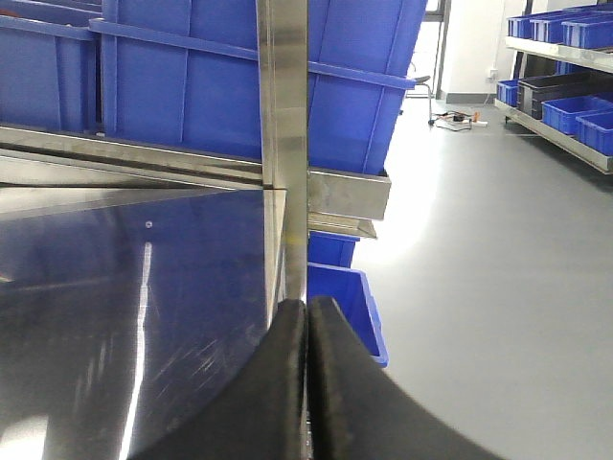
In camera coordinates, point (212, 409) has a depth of 7cm.
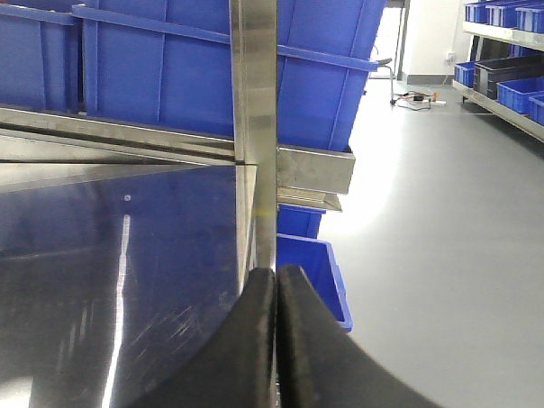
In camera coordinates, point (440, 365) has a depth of 134cm.
